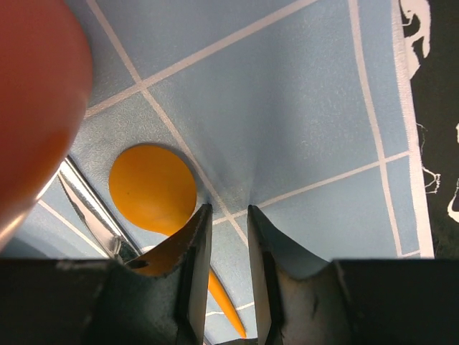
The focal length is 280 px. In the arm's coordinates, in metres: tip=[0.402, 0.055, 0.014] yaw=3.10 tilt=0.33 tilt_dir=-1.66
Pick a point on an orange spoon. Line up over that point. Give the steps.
Orange spoon: pixel (152, 186)
Where the gripper would land: (228, 207)
Gap right in the image ≈ -0.036 m
Gap up in the image ≈ 0.022 m
Image right, in the arm's axes = (cos(yaw), sin(yaw)) = (cos(3.10), sin(3.10)) = (-0.999, 0.042)
Image up, in the arm's axes = (-sin(yaw), cos(yaw)) = (-0.042, -0.999)
Move = gap right * image right + gap up * image up = -0.036 * (-0.999, 0.042) + 0.022 * (-0.042, -0.999) = (0.035, -0.023) m
Goal = tip + move = (0.402, 0.055) + (0.035, -0.023) = (0.437, 0.032) m
Distance to move = sqrt(0.035^2 + (-0.023)^2) = 0.042 m
Lined up already (within 0.02 m)? 0.042 >= 0.02, so no
